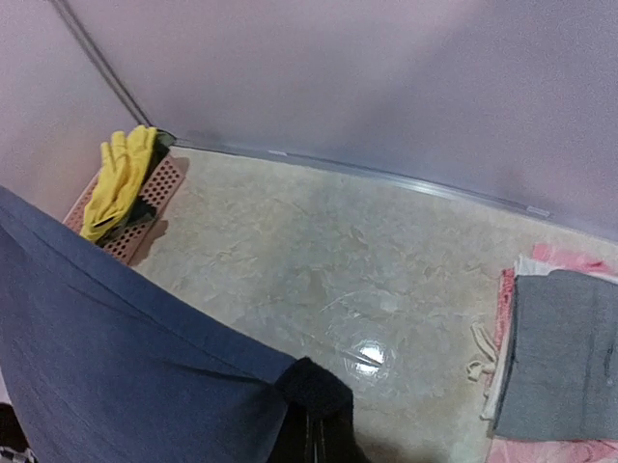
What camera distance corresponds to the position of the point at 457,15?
287mm

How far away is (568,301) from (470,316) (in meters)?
0.14

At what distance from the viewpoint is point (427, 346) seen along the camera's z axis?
16.43 inches

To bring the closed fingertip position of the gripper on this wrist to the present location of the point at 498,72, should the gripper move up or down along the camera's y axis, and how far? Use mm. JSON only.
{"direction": "up", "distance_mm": 243}

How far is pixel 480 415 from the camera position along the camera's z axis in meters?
0.35

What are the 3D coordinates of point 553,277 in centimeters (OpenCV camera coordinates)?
(31.9, 6.1, 34.8)

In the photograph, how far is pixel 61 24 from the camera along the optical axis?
0.47 metres

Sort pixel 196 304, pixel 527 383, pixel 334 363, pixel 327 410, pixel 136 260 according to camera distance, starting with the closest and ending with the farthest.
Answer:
pixel 327 410, pixel 527 383, pixel 334 363, pixel 196 304, pixel 136 260

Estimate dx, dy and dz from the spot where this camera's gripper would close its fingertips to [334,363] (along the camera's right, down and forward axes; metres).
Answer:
(0.032, 0.133, 0.342)

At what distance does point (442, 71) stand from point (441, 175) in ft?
0.66

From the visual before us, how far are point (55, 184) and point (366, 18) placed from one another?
28.27 inches

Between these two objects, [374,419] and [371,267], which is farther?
[371,267]

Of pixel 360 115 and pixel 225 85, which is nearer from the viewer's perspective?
pixel 360 115

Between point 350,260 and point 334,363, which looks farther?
point 350,260

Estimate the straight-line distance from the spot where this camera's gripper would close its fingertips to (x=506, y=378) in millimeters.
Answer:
352

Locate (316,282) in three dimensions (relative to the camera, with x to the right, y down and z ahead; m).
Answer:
(0.009, 0.080, 0.504)

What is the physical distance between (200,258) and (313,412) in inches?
21.22

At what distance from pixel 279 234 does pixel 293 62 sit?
0.28 metres

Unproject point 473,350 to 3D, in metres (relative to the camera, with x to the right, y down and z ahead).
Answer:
(0.225, 0.166, 0.397)

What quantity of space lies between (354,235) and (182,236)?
0.33 m

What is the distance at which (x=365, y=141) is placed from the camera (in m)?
0.54

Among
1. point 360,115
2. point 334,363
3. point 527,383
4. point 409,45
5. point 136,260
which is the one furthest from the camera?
point 136,260

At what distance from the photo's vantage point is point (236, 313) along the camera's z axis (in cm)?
50.8

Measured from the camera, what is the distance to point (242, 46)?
45.5cm

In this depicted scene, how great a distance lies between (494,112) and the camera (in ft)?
1.22

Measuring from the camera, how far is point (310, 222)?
561 millimetres

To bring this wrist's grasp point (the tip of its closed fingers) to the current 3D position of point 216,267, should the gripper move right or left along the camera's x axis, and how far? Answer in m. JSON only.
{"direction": "left", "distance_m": 0.165}
